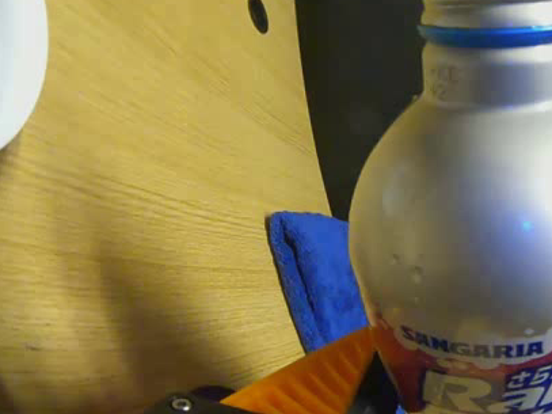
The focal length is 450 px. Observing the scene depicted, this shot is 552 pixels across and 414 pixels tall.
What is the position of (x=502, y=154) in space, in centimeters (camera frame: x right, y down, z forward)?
(3.8, -1.0, 6.6)

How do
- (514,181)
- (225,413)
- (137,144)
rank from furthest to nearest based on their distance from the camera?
(137,144) > (225,413) > (514,181)

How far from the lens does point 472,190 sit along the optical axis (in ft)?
0.224

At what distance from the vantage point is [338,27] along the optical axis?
56.6 centimetres

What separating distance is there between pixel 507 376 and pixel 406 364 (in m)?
0.026

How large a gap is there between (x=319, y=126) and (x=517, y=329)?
502 mm

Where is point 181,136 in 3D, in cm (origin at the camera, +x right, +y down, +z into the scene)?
(-6.8, -4.9, 29.4)

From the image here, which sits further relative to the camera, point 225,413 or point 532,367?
point 225,413

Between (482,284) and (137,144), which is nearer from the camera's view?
(482,284)

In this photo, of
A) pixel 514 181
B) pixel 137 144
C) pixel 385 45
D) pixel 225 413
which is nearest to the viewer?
pixel 514 181

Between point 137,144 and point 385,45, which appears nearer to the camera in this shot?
point 137,144

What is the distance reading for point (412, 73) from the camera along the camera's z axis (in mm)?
486

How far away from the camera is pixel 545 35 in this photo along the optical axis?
0.059 m

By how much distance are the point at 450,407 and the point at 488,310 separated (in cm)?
4.5

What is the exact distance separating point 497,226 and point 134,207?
0.676 ft

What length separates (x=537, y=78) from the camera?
0.063 metres

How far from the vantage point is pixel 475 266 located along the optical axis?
0.068 m

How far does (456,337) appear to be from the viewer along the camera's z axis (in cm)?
7.7

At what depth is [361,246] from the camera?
90mm

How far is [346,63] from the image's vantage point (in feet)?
1.790

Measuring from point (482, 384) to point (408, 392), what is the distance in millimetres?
29

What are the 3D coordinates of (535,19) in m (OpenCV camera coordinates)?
(0.042, -0.036, 0.058)
